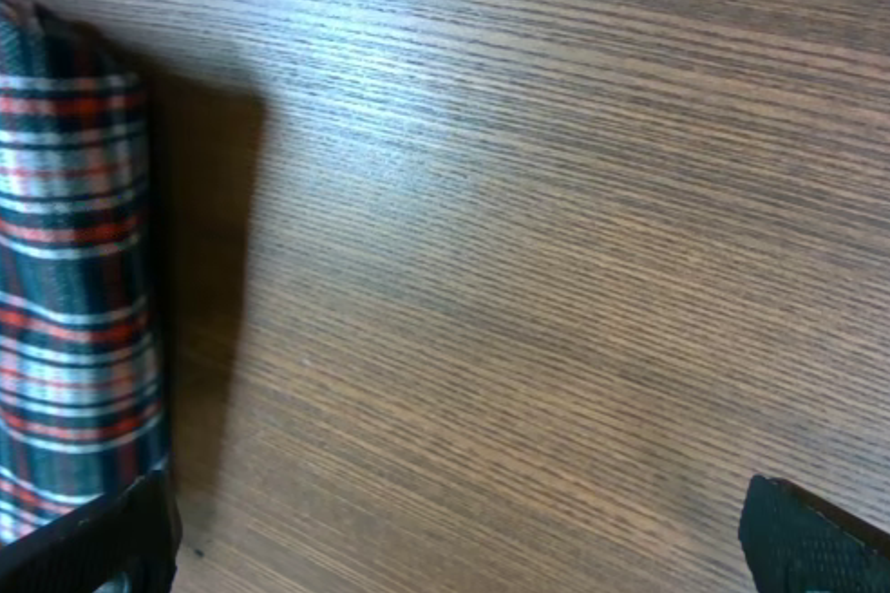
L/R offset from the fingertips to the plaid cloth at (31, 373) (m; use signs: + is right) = -0.150
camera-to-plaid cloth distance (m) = 0.196
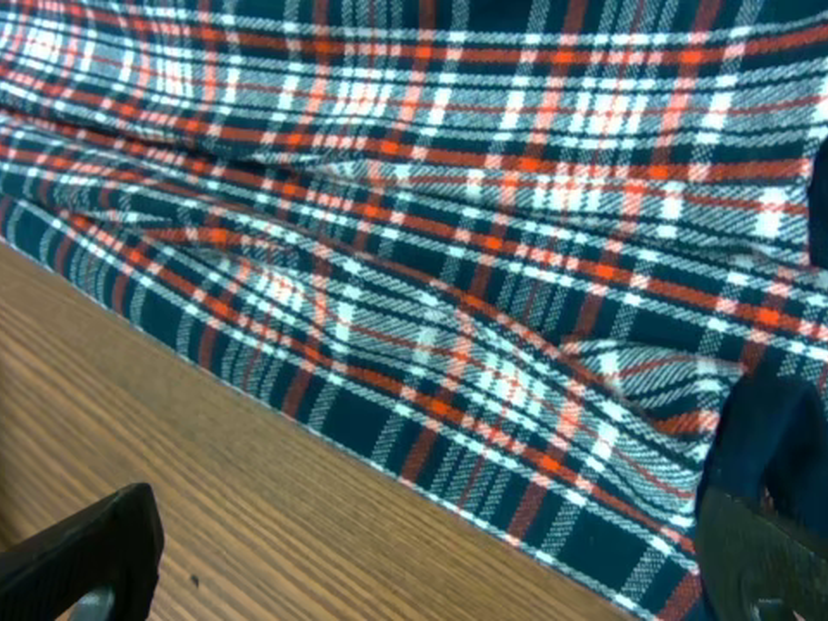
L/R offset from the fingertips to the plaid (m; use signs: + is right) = -0.002
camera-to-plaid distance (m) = 0.203
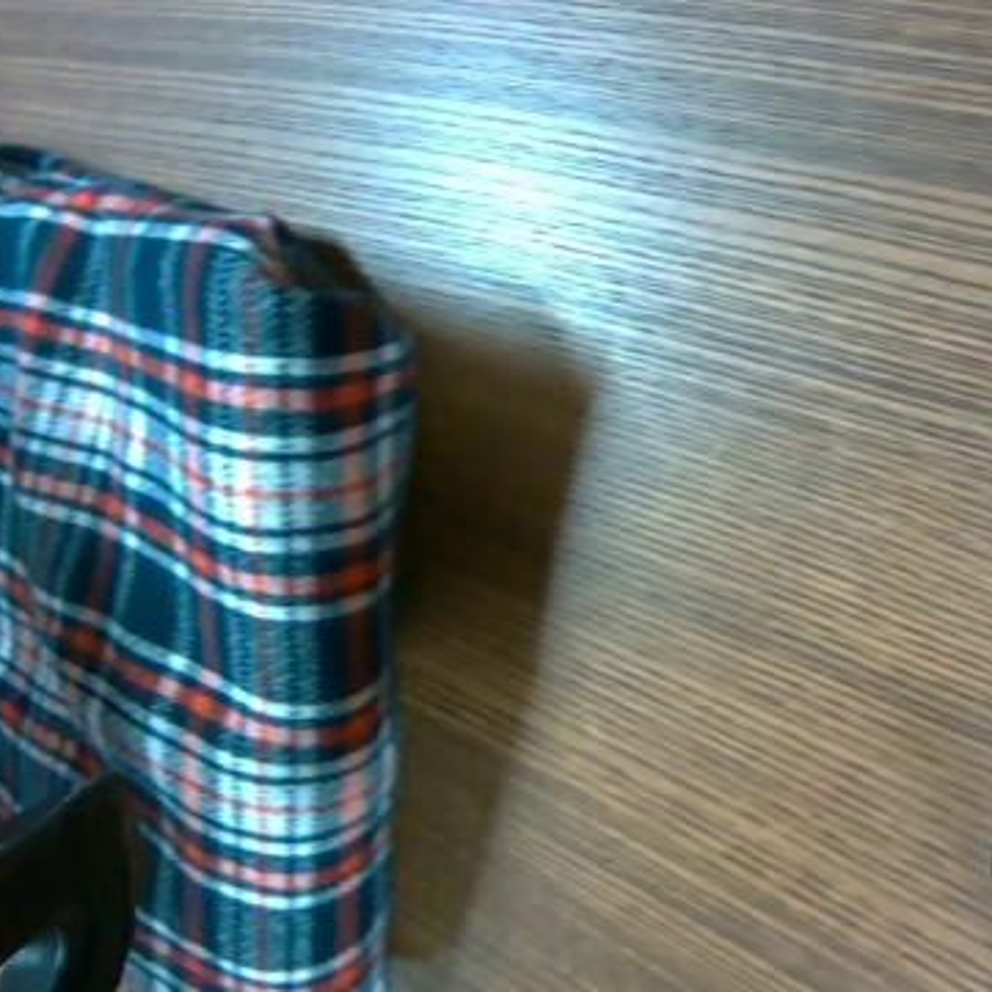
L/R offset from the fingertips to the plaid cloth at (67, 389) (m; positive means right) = -0.132
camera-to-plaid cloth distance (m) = 0.223
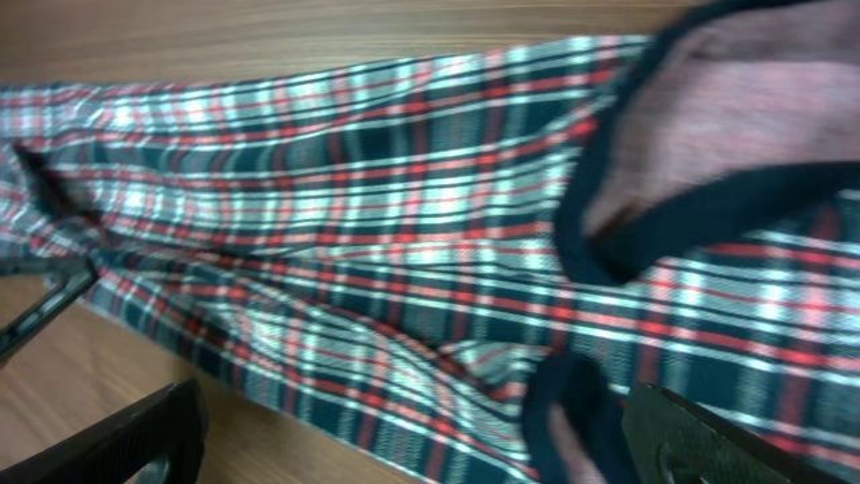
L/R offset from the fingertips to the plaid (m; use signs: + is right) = -0.068
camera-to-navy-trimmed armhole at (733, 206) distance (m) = 0.158
